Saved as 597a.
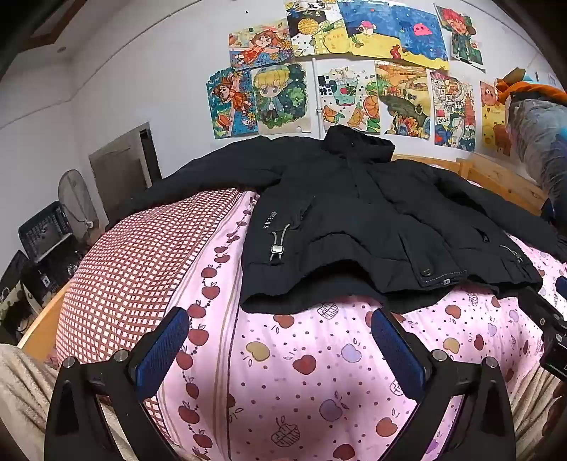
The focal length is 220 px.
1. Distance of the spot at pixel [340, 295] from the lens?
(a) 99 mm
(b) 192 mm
(b)
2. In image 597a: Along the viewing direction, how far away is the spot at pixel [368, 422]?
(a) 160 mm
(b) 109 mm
(b)
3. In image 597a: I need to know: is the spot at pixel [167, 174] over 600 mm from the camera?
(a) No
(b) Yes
(b)
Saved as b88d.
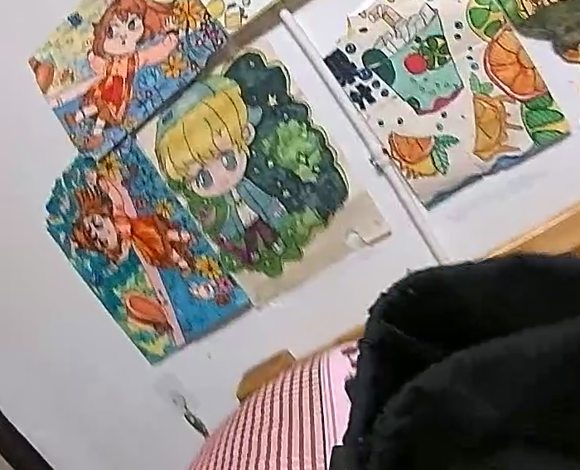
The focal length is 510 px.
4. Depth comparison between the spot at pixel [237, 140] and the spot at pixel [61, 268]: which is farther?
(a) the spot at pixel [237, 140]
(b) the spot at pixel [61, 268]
(b)
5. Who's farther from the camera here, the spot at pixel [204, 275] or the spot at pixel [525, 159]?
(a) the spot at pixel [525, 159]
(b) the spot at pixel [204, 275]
(b)
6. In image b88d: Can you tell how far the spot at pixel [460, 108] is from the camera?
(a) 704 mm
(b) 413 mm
(a)
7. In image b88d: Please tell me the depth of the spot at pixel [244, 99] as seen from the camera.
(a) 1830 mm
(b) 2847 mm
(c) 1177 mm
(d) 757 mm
(d)
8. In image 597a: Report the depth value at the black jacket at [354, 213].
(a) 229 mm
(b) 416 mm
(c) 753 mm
(a)
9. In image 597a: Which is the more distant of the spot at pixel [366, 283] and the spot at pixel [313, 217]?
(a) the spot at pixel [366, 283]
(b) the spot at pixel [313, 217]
(b)
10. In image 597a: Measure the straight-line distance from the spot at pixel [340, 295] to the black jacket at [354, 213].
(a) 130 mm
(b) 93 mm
(b)
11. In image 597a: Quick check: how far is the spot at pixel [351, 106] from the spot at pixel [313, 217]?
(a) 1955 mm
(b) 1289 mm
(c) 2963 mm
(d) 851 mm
(d)
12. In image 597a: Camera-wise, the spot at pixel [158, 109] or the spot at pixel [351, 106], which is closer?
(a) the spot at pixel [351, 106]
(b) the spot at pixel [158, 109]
(a)
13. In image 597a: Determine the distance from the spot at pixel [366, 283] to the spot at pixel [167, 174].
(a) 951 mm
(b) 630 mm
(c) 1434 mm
(c)
